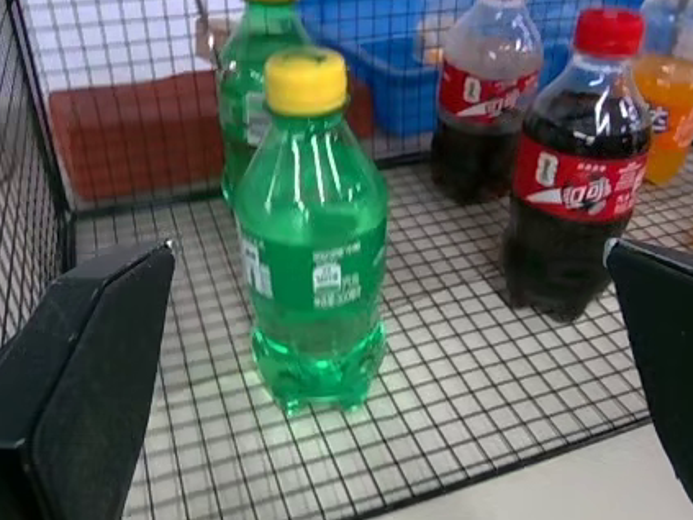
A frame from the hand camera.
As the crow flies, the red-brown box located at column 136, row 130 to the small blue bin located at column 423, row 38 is 10.1 in.
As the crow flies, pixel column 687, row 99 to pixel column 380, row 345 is 11.3 in.
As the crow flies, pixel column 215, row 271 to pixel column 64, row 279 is 12.0 in.
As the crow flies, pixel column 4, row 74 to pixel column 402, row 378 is 9.4 in.
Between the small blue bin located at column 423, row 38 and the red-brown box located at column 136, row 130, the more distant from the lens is the small blue bin.
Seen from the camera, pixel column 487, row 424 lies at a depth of 11.5 in.
